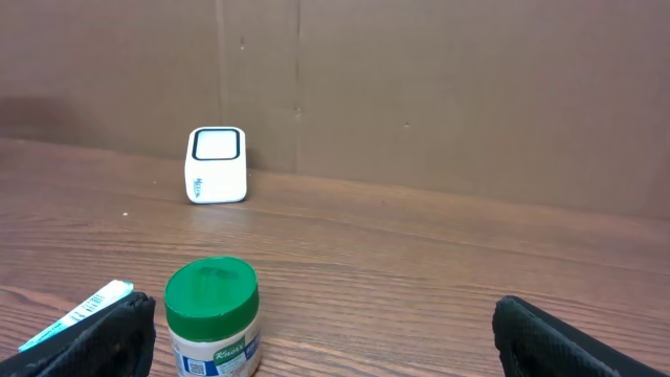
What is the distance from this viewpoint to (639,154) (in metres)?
0.54

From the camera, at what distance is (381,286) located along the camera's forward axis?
1.257 ft

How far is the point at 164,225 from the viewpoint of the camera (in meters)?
0.47

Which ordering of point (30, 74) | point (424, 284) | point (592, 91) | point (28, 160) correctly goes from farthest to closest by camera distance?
1. point (30, 74)
2. point (28, 160)
3. point (592, 91)
4. point (424, 284)

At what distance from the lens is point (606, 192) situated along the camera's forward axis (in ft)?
1.86

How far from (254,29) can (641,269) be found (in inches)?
26.23

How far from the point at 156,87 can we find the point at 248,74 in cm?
19.3

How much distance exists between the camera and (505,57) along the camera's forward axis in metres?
0.52

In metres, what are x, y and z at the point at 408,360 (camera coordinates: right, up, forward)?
(0.068, -0.153, 0.297)

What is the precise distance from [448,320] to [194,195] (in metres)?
0.39

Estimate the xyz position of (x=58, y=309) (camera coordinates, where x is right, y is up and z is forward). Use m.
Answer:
(-0.263, -0.118, 0.323)

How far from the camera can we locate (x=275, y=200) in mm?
553

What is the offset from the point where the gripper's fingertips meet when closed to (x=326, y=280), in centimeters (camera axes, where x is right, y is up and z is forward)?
(-0.6, -7.1, 29.2)

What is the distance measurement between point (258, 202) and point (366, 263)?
21.6 centimetres

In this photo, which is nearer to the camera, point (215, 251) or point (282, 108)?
point (215, 251)

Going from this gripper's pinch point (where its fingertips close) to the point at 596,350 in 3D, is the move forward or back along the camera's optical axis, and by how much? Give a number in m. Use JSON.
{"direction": "back", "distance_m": 0.031}

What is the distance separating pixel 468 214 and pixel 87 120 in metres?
0.78

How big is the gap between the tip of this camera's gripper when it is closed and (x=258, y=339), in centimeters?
19.5

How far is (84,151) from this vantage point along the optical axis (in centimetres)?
69.6

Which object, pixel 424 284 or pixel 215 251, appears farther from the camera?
pixel 215 251

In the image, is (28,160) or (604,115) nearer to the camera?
(604,115)

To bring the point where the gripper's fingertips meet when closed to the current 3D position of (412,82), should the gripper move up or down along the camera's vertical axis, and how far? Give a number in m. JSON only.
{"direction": "up", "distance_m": 0.207}

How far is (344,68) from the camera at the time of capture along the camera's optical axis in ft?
1.86

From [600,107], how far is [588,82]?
4.5cm

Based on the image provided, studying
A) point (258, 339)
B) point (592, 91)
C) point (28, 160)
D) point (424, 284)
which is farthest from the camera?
point (28, 160)

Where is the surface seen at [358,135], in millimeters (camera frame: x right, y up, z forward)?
(48, 92, 610)

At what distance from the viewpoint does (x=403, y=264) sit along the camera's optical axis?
1.385 feet
